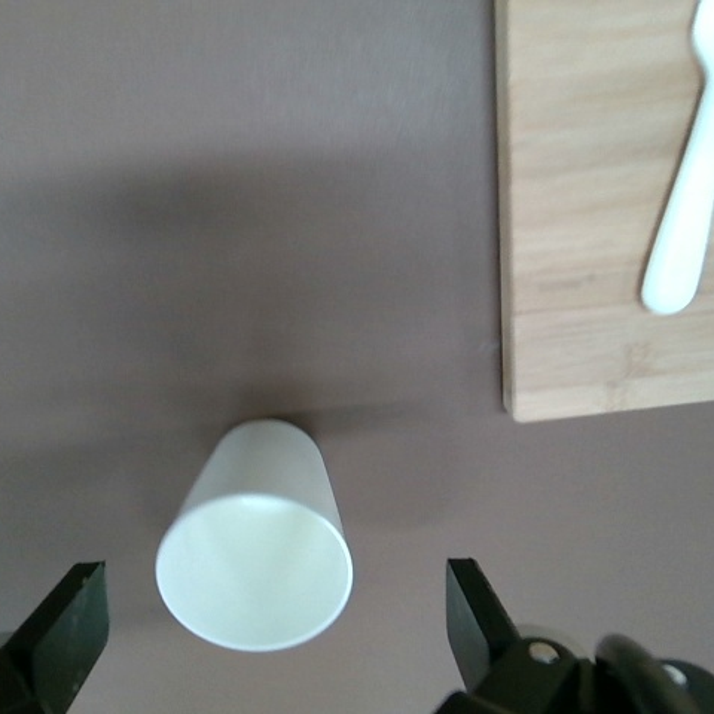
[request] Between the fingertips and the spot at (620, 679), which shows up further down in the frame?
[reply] the spot at (620, 679)
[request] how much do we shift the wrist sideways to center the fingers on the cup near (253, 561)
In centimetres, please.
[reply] left 1.6 centimetres
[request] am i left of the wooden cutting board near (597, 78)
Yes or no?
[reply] yes
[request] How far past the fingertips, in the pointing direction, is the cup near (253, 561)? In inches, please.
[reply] 3.7 inches
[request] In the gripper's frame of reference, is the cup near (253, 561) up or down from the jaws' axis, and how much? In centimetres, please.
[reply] down 4.3 centimetres
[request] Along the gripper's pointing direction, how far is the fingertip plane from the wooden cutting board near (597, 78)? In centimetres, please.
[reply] 7.2 centimetres
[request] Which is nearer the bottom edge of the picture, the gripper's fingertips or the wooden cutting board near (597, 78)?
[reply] the gripper's fingertips
